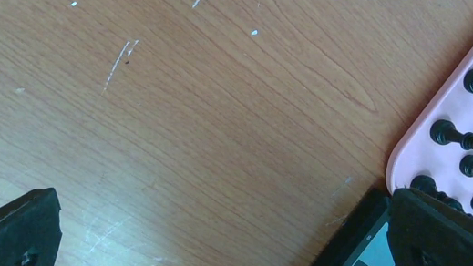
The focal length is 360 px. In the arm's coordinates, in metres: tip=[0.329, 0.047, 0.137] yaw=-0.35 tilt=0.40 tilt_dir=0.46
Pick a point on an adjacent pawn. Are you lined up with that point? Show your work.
Adjacent pawn: at (445, 133)
Where the gripper would land: (166, 112)
Offset right in the picture: about 0.195 m
Offset up in the picture: about -0.025 m
Picture right, in the arm's axes = (cos(yaw), sin(yaw)) = (cos(-0.35), sin(-0.35)) = (0.939, -0.343)
Picture up, in the arm's axes = (-sin(yaw), cos(yaw)) = (0.343, 0.939)
Move = offset right * picture right + offset up * picture up = 0.195 * (0.939, -0.343) + (-0.025) * (0.343, 0.939) = (0.175, -0.090) m
Goal = tip + move = (0.329, 0.047) + (0.175, -0.090) = (0.504, -0.043) m
Distance to move = sqrt(0.175^2 + (-0.090)^2) = 0.197 m
Lined up (within 0.02 m)? 0.197 >= 0.02, so no
